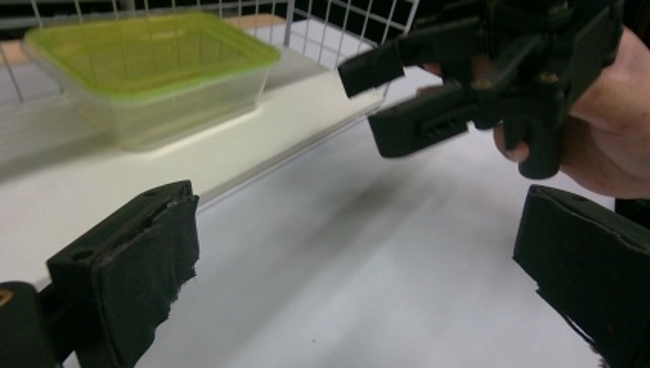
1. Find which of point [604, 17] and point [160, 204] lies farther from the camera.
point [604, 17]
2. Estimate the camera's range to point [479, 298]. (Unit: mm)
215
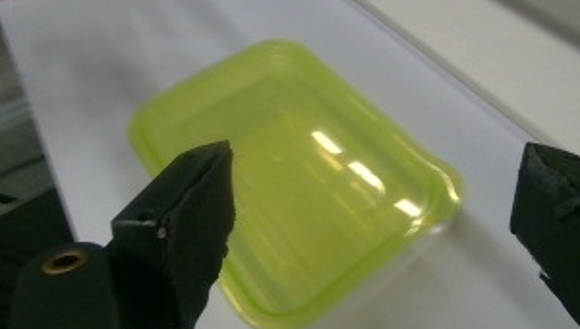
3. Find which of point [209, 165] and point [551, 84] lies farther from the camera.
point [551, 84]
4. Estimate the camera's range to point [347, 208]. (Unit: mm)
240
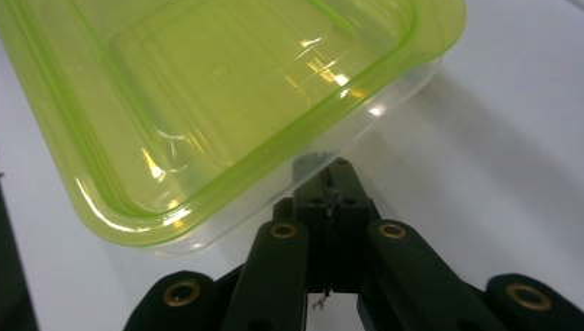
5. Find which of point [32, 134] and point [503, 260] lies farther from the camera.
point [32, 134]
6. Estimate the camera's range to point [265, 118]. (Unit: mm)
136
